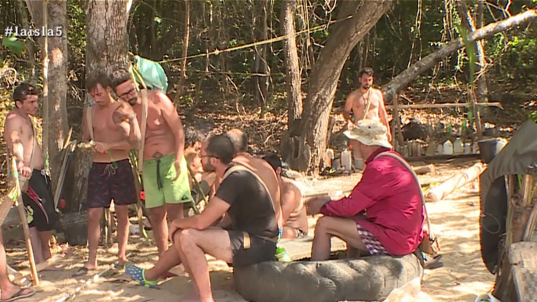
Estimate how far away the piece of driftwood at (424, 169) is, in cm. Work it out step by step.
Edge pixels: (414, 171), (435, 168)
True span ≈ 34.3 cm
Span in pixels = √((435 − 414)² + (171 − 168)²) = 21 px
Focal length ≈ 610 px
Depth = focal length × true span ÷ span in pixels = 610 × 34.3 ÷ 21 = 996.3 cm
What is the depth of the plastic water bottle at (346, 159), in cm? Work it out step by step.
Edge pixels: (346, 149), (346, 171)
True span ≈ 39.0 cm
Span in pixels = 171 − 149 = 22 px
Depth = focal length × true span ÷ span in pixels = 610 × 39.0 ÷ 22 = 1081.4 cm
